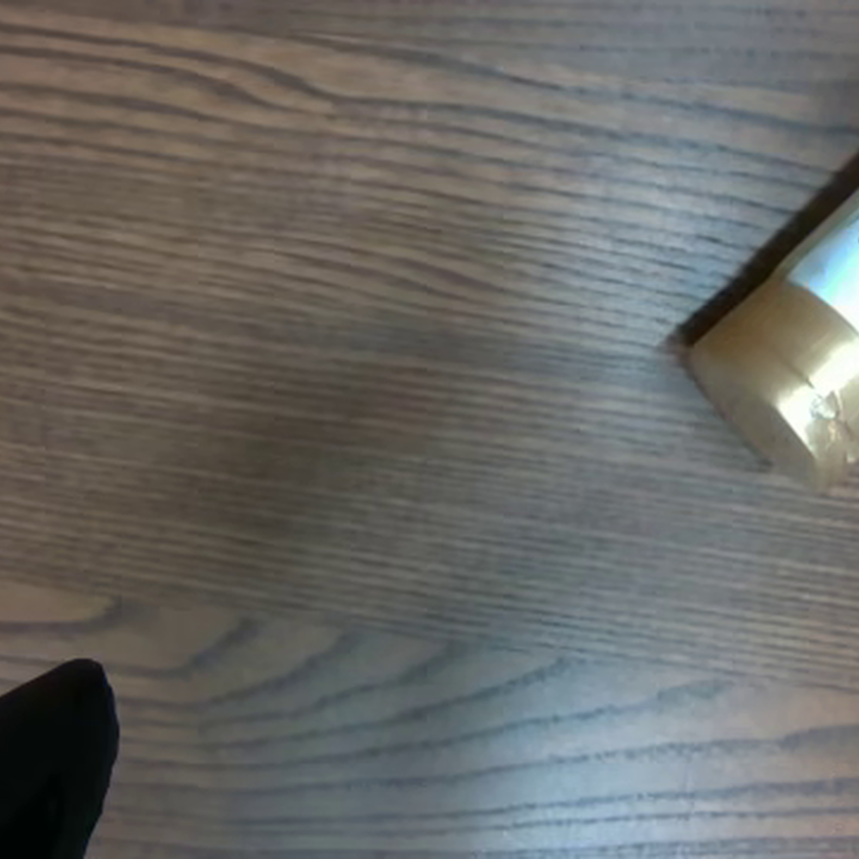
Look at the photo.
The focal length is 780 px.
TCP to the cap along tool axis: 0.091 m.
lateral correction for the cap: Right.
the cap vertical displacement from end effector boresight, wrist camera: Up: 0.009 m.
